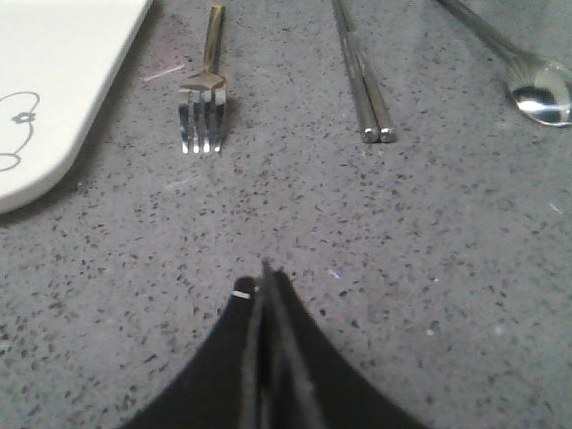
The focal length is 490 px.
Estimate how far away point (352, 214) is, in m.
0.186
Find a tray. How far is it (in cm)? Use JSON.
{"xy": [21, 81], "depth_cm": 28.0}
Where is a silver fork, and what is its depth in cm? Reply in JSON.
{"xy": [205, 92], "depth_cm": 22.6}
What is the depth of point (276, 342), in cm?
8.5
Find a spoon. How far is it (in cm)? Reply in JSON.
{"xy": [525, 71], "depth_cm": 24.9}
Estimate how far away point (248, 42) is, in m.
0.311
